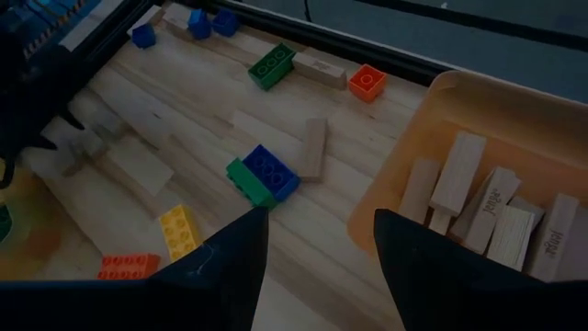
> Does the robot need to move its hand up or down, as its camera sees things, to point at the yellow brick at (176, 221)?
down
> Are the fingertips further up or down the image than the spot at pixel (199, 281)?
up
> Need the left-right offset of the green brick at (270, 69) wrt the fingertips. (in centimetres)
5 cm to the left
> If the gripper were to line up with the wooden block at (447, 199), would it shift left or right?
right
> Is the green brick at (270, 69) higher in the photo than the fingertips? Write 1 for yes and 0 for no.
1
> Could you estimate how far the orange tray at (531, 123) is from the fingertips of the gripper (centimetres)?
27 cm
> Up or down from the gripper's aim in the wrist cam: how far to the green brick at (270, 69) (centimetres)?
4 cm up
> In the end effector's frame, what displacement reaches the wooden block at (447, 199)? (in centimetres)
12 cm to the right, then 6 cm down, then 13 cm forward
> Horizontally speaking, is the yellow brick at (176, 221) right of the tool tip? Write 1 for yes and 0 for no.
0
